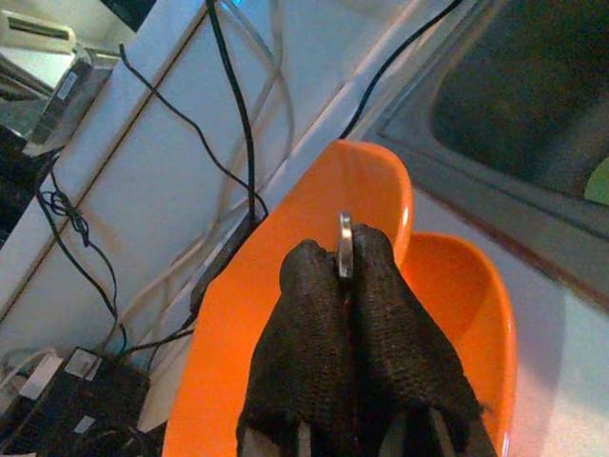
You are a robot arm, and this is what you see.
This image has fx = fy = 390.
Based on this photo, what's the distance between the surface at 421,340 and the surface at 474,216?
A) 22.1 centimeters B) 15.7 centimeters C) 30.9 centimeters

B)

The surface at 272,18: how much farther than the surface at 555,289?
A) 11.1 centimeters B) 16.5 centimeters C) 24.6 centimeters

C)

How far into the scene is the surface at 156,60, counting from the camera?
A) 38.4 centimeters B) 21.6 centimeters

A)

